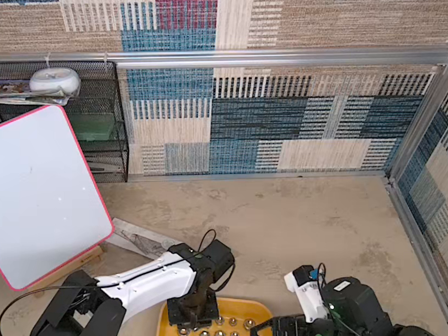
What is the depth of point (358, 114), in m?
1.114
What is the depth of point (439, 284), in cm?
104.3
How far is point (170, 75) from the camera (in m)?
1.016
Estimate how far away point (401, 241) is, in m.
1.085
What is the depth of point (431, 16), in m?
0.909
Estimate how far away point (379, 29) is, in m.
0.927
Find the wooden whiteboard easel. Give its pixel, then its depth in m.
(97, 252), 1.007 m
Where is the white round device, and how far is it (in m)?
(65, 82), 0.895 m
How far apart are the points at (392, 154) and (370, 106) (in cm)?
20.6
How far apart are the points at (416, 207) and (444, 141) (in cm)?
20.8
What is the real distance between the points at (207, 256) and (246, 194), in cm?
47.1
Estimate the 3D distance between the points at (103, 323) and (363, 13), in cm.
85.1
